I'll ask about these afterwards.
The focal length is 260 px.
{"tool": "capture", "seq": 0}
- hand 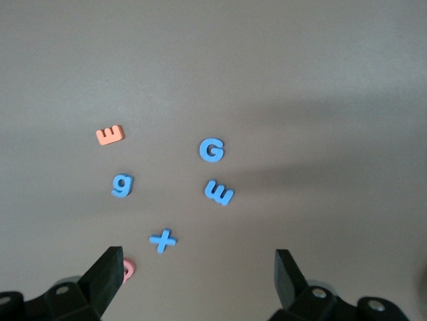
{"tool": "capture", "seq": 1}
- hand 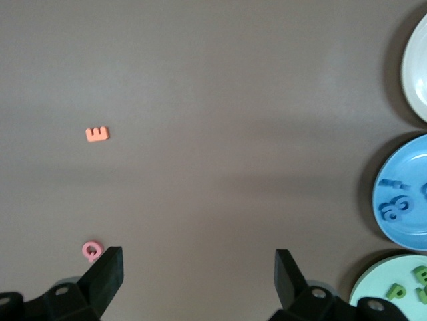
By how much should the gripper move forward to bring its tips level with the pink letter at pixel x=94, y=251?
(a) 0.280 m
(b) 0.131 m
a
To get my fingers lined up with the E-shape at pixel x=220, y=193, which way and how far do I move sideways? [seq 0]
right: 0.017 m
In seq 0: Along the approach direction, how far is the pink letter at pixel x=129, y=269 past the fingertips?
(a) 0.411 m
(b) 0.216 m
b
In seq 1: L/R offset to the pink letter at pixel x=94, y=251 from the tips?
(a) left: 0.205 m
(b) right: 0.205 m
a
